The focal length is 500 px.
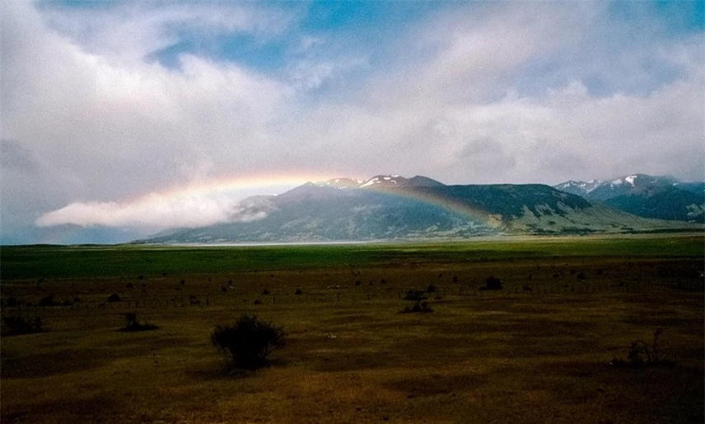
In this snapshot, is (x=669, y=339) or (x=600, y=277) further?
(x=600, y=277)

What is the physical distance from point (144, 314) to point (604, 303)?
3643 cm

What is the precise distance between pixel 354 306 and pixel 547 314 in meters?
15.3

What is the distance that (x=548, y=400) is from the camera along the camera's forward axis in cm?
1526

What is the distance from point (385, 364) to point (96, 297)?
43.5 metres

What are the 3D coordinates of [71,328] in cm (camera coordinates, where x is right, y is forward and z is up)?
(-1905, 3353, -789)

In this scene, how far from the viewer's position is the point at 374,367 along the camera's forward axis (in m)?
20.3

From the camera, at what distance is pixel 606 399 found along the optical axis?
603 inches

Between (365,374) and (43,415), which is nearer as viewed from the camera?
(43,415)

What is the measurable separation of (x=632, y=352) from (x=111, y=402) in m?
19.0

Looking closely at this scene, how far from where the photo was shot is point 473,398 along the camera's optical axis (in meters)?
15.6

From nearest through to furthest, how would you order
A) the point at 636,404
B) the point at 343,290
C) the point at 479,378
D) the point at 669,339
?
the point at 636,404 → the point at 479,378 → the point at 669,339 → the point at 343,290

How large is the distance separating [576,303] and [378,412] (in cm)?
3071

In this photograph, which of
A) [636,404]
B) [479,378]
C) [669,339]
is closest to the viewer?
[636,404]

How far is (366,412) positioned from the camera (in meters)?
14.6

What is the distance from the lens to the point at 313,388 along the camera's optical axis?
685 inches

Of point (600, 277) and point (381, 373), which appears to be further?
point (600, 277)

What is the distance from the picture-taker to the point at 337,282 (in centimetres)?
6581

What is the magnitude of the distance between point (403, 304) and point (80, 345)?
24.4m

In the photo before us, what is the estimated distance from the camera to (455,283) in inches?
2422

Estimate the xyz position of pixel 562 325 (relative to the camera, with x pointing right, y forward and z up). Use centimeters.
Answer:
(1247, 2934, -671)

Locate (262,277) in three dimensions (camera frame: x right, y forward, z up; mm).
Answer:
(-13584, 74562, -9862)

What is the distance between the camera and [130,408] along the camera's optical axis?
1558 centimetres
